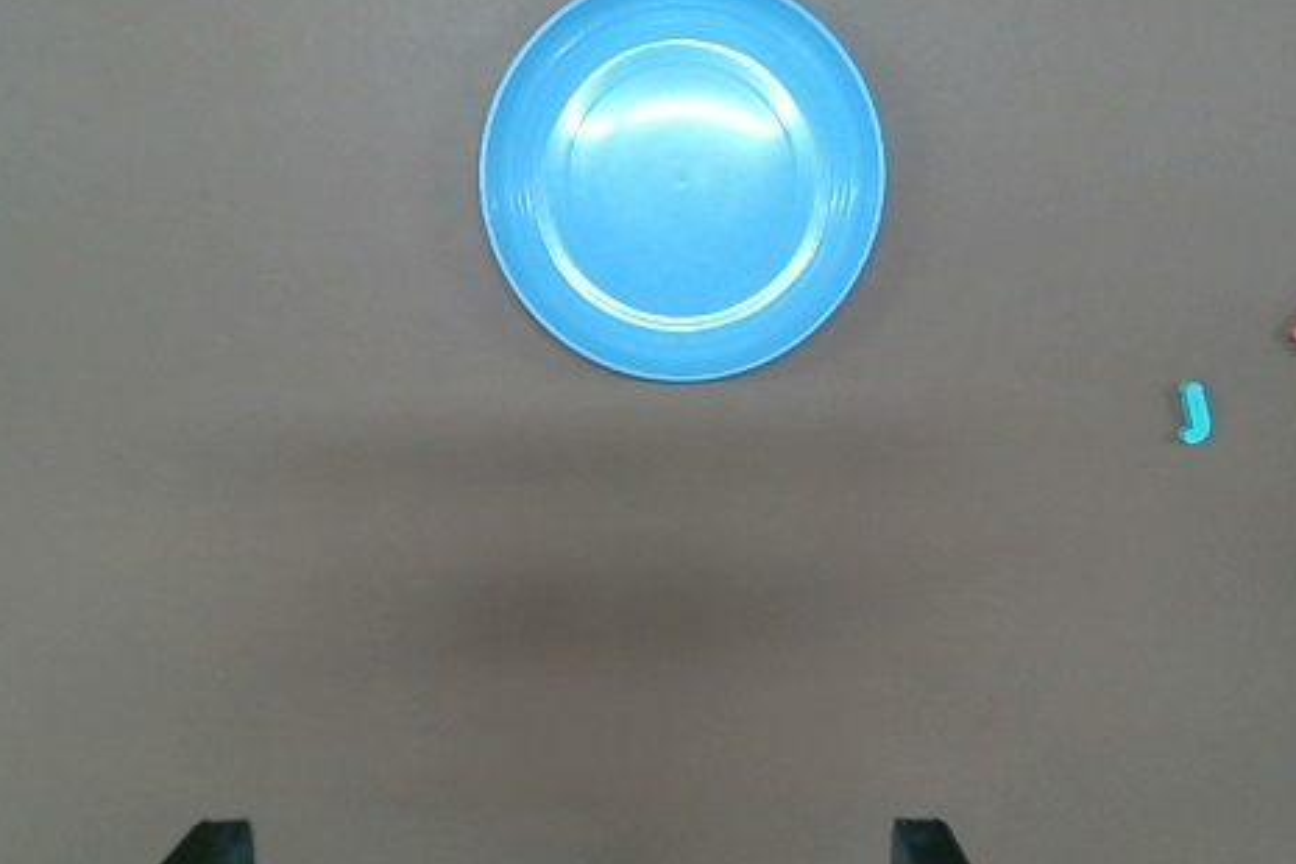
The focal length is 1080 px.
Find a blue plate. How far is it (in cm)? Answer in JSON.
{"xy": [681, 151], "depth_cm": 54.2}
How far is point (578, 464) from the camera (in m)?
0.578
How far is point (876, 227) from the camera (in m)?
0.534
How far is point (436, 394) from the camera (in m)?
0.570
